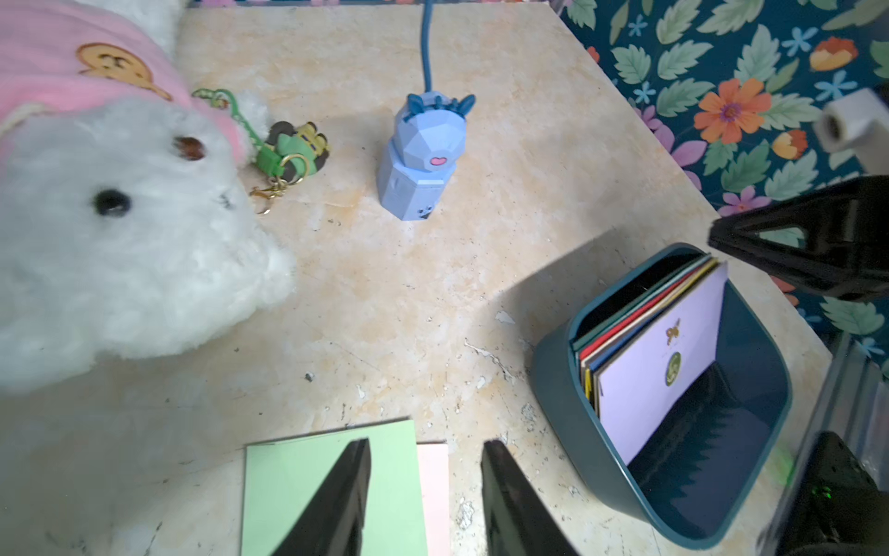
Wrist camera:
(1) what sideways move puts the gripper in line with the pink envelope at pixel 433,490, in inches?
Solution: Right 0.1 inches.
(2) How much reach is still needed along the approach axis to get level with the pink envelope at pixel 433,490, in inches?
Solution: 2.8 inches.
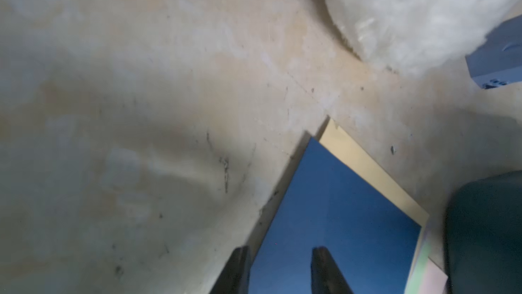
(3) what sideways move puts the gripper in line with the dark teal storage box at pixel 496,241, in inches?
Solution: Right 5.9 inches.
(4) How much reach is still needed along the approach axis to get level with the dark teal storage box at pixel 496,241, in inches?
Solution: 2.0 inches.
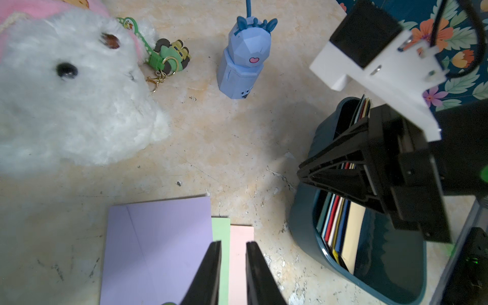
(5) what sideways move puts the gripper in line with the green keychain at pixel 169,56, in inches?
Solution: Left 3.8 inches.
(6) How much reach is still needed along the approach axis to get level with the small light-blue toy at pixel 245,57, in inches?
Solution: 7.5 inches.
